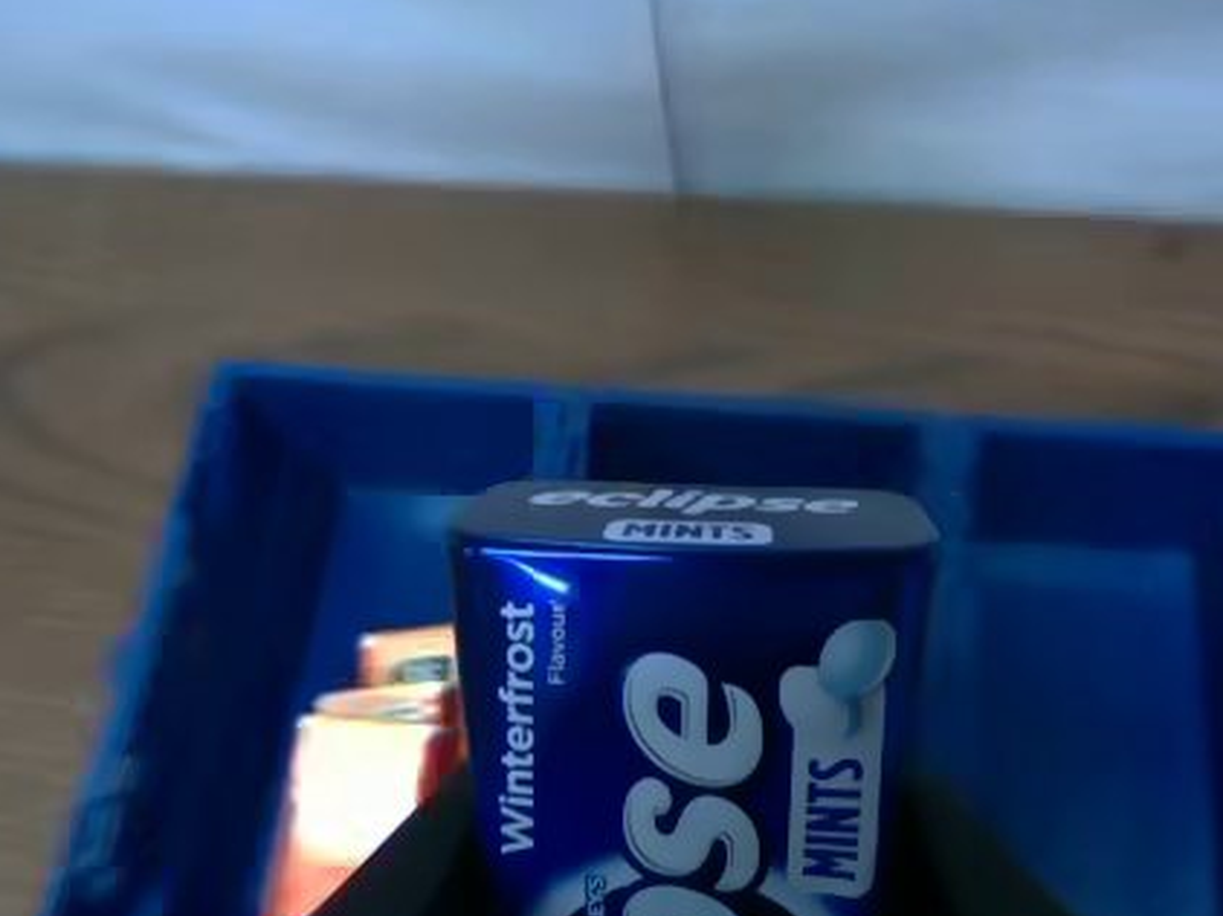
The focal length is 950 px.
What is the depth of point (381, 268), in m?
0.381
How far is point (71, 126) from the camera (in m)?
0.379
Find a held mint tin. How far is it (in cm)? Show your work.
Pixel: (685, 723)
Edges: (468, 731), (899, 731)
Size in the image = 899 − 468 = 431 px
Real size ≈ 3.1 cm
Distance from the camera = focal length × real size / size in the image = 950 × 3.1 / 431 = 6.8 cm
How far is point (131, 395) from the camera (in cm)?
36.4
